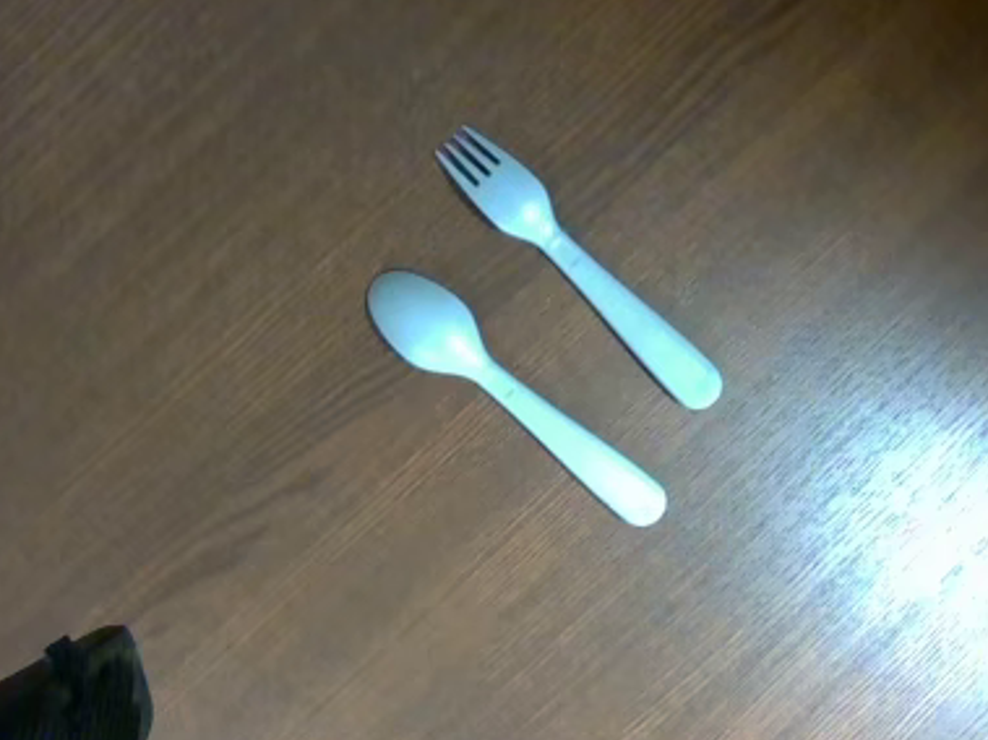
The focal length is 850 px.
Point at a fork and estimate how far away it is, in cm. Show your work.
Position in the image: (488, 173)
Edges: (453, 139), (715, 400)
Size in the image = sqrt((715 - 453)**2 + (400 - 139)**2) = 370 px
Real size ~ 16.0 cm
Distance from the camera = focal length * real size / size in the image = 850 * 16.0 / 370 = 36.8 cm
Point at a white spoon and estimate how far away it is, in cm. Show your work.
Position in the image: (423, 319)
Edges: (372, 284), (666, 504)
Size in the image = sqrt((666 - 372)**2 + (504 - 284)**2) = 367 px
Real size ~ 16.0 cm
Distance from the camera = focal length * real size / size in the image = 850 * 16.0 / 367 = 37.1 cm
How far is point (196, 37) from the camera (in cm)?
34.0
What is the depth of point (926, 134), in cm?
38.0
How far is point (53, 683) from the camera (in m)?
0.079
